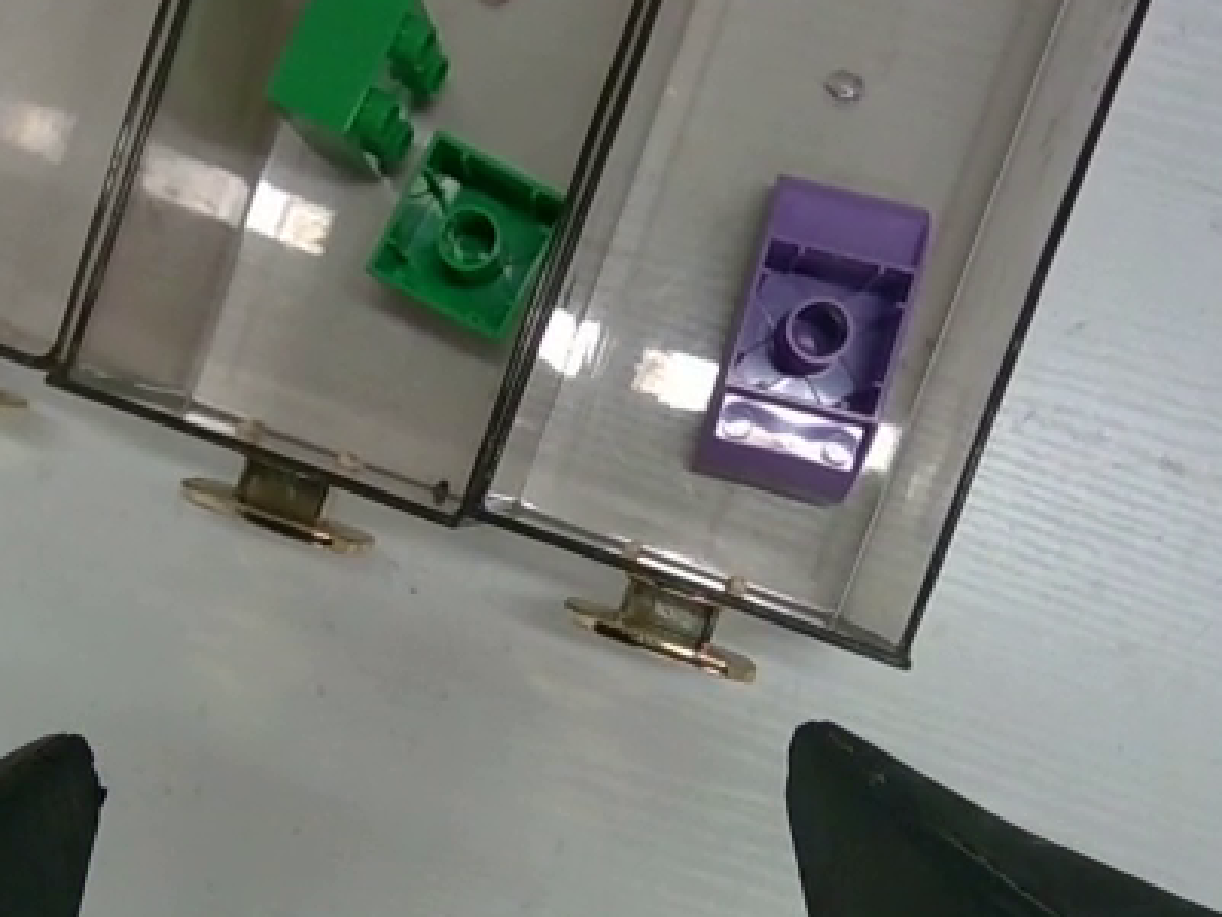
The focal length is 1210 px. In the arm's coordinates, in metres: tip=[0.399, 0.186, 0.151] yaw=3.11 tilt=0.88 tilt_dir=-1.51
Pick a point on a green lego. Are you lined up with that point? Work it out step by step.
Green lego: at (470, 226)
Where the gripper would land, going straight down: (521, 686)
Offset right in the image ≈ -0.008 m
Offset up in the image ≈ 0.097 m
Image right, in the arm's axes = (cos(yaw), sin(yaw)) = (cos(3.11), sin(3.11)) = (-1.000, 0.032)
Image up, in the arm's axes = (-sin(yaw), cos(yaw)) = (-0.032, -1.000)
Move = offset right · image right + offset up · image up = -0.008 · (-1.000, 0.032) + 0.097 · (-0.032, -1.000) = (0.005, -0.097) m
New position = tip + move = (0.399, 0.186) + (0.005, -0.097) = (0.404, 0.089) m
Length of the move = √(0.005² + (-0.097)²) = 0.097 m
Lined up (within 0.02 m)? 0.097 ≥ 0.02, so no
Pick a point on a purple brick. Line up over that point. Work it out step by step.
Purple brick: at (830, 290)
Where the gripper would land, going straight down: (521, 686)
Offset right in the image ≈ 0.065 m
Offset up in the image ≈ 0.082 m
Image right, in the arm's axes = (cos(yaw), sin(yaw)) = (cos(3.11), sin(3.11)) = (-1.000, 0.032)
Image up, in the arm's axes = (-sin(yaw), cos(yaw)) = (-0.032, -1.000)
Move = offset right · image right + offset up · image up = 0.065 · (-1.000, 0.032) + 0.082 · (-0.032, -1.000) = (-0.068, -0.080) m
New position = tip + move = (0.399, 0.186) + (-0.068, -0.080) = (0.331, 0.106) m
Length of the move = √((-0.068)² + (-0.080)²) = 0.105 m
Lined up before moving (within 0.02 m)? 0.105 ≥ 0.02, so no
